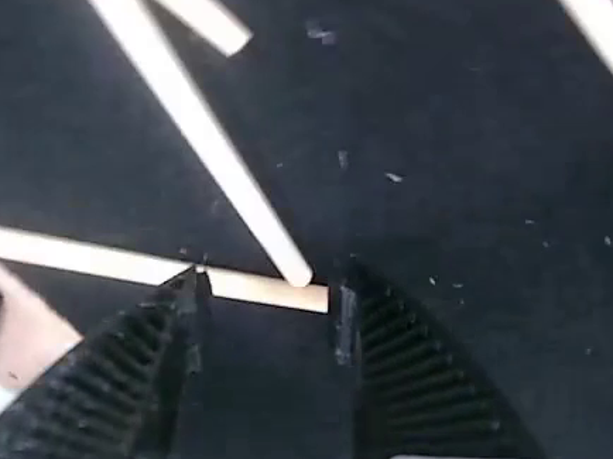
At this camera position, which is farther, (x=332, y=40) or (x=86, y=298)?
(x=86, y=298)

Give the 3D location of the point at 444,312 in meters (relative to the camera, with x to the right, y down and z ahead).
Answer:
(0.030, 0.018, 0.145)

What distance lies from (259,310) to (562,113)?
0.07 meters

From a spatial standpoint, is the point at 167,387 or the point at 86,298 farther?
the point at 86,298

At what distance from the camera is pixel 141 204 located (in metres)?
0.13

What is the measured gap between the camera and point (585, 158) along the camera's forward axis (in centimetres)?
12.5

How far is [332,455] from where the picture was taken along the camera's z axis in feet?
0.56

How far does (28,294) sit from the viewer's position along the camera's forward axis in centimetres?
14.5

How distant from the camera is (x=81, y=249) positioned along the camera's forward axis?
0.14 m

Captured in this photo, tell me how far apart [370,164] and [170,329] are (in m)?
0.05

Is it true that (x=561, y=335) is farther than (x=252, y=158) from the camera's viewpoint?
Yes

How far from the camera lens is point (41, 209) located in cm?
13.2

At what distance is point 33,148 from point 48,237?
0.02 m

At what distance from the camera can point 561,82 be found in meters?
0.12

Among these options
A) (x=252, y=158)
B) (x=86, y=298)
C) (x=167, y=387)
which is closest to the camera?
(x=167, y=387)

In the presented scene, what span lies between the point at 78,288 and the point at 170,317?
42 mm

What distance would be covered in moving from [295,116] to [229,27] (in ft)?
0.07

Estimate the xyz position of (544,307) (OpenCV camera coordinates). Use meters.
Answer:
(0.051, 0.017, 0.144)

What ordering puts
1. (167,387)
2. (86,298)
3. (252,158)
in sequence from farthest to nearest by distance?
(86,298)
(252,158)
(167,387)

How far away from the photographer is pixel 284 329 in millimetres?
148

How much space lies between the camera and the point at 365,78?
0.382 ft

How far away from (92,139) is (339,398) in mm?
85

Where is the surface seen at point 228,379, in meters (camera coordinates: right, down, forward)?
(-0.019, 0.036, 0.157)
